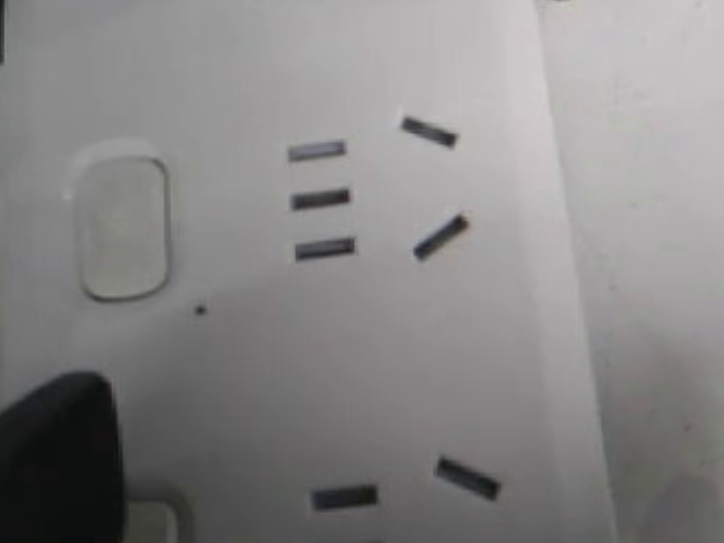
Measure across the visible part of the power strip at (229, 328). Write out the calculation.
Actual size ≈ 6.5 cm
Edge pixels: (7, 344), (578, 303)
Size in the image = √((578 − 7)² + (344 − 303)²) = 572 px
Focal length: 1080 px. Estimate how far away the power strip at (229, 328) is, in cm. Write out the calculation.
Distance = focal length × actual size ÷ size in the image = 1080 × 6.5 ÷ 572 = 12.3 cm
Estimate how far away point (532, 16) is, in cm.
12.8
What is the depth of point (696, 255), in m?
0.145
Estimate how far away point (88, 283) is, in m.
0.124
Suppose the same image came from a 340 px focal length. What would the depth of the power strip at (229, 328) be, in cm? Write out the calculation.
Distance = focal length × actual size ÷ size in the image = 340 × 6.5 ÷ 572 = 3.9 cm
